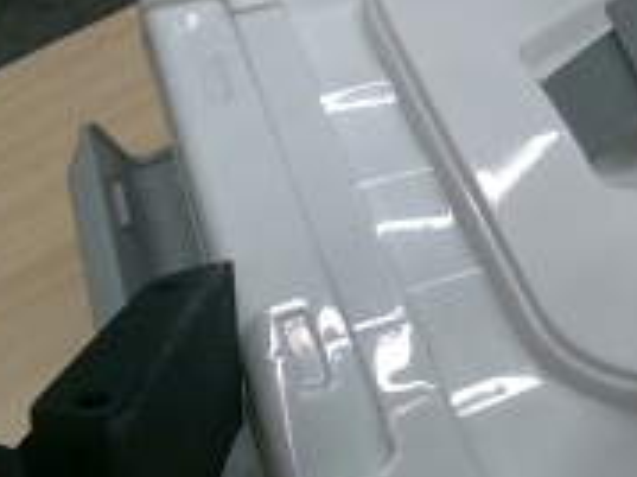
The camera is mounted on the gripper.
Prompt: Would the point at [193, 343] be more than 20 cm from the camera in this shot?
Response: no

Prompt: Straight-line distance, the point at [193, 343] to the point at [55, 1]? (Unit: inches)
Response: approximately 55.2 in

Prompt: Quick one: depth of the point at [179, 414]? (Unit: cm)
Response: approximately 8.2 cm

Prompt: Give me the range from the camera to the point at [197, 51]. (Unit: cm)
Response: approximately 15.6 cm

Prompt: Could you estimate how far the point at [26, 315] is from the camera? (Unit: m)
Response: approximately 0.266 m

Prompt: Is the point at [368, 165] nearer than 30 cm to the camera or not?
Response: yes

